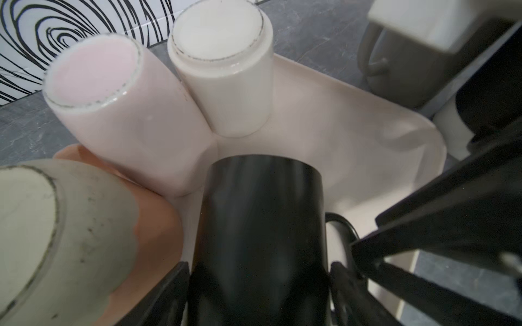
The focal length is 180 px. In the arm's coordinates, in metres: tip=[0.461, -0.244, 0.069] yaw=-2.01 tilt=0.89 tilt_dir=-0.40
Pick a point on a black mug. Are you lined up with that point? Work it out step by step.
Black mug: pixel (260, 275)
Spot straight below the gripper: (257, 271)
Gap right in the image ≈ 0.002 m
Gap up in the image ≈ 0.001 m
Image right, in the arm's axes = (cos(yaw), sin(yaw)) = (cos(-2.01), sin(-2.01)) = (-0.425, -0.905)
Image up, in the arm's axes = (-sin(yaw), cos(yaw)) = (0.905, -0.425)
Move = gap right × image right + gap up × image up = 0.002 × (-0.425, -0.905) + 0.001 × (0.905, -0.425) = (0.000, -0.002) m
Goal = tip + move = (0.461, -0.244) + (0.000, -0.002) = (0.461, -0.246) m
Length of the move = √(0.000² + (-0.002)²) = 0.002 m
Lined up (within 0.02 m)? 0.002 < 0.02, so yes
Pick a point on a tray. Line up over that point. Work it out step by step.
Tray: pixel (374, 147)
Spot straight below the gripper: (257, 271)
Gap right in the image ≈ 0.114 m
Gap up in the image ≈ 0.099 m
Image right, in the arm's axes = (cos(yaw), sin(yaw)) = (cos(-2.01), sin(-2.01)) = (-0.425, -0.905)
Image up, in the arm's axes = (-sin(yaw), cos(yaw)) = (0.905, -0.425)
Move = gap right × image right + gap up × image up = 0.114 × (-0.425, -0.905) + 0.099 × (0.905, -0.425) = (0.041, -0.145) m
Goal = tip + move = (0.461, -0.244) + (0.041, -0.145) = (0.502, -0.389) m
Length of the move = √(0.041² + (-0.145)²) = 0.151 m
Already lined up (within 0.02 m)? 0.151 ≥ 0.02, so no
